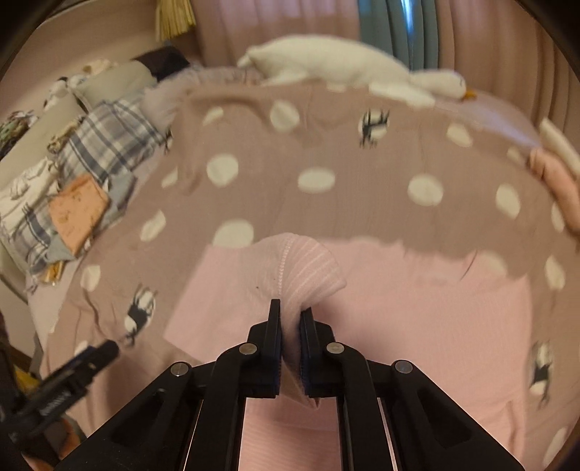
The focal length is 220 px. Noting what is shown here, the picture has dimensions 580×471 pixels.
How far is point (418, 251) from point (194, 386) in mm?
297

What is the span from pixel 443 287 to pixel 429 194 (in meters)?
0.18

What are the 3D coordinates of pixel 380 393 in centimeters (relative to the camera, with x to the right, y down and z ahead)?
(3.2, 5.1, 6.3)

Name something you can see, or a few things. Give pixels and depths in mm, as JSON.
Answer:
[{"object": "pink garment", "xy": [416, 326], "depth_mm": 208}]

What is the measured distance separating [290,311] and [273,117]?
45.5cm

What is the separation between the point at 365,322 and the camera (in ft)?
0.73

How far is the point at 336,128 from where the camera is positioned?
1.400 feet

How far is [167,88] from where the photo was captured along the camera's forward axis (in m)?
0.61

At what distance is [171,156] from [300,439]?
0.69 metres

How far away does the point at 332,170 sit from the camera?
399 mm

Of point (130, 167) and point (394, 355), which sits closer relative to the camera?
point (394, 355)

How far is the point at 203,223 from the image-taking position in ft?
1.21

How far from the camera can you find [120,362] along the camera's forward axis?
217 millimetres

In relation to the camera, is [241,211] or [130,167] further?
[130,167]

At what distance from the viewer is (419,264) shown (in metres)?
0.25

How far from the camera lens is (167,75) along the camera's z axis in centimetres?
78.3

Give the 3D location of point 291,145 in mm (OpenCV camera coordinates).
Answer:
(5, -220, 438)

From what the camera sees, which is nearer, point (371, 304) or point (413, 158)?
point (371, 304)
